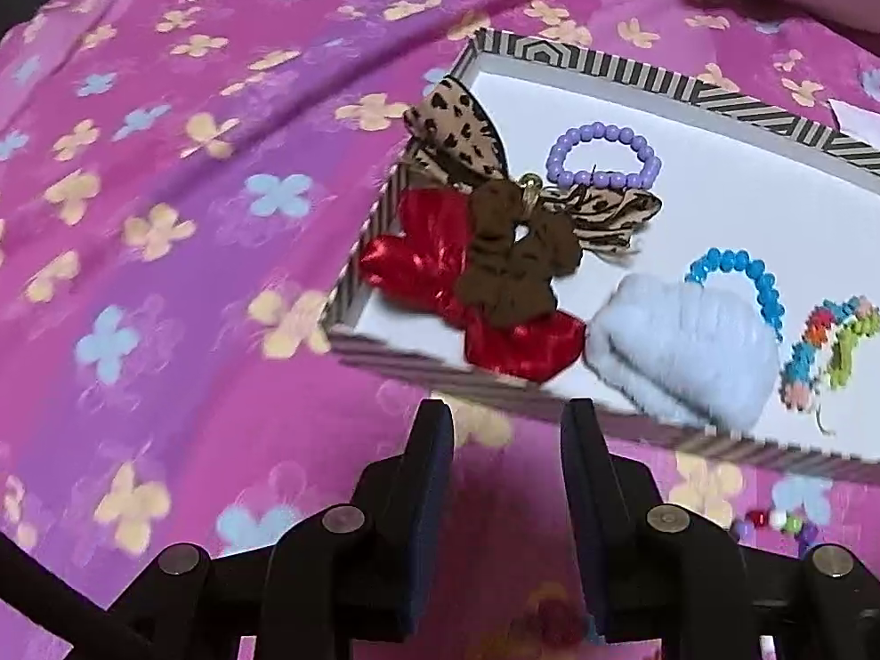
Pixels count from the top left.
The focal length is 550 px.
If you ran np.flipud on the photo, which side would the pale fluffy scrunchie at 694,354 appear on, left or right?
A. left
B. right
B. right
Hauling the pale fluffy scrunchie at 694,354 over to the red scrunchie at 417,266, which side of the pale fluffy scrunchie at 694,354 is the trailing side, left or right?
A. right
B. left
A. right
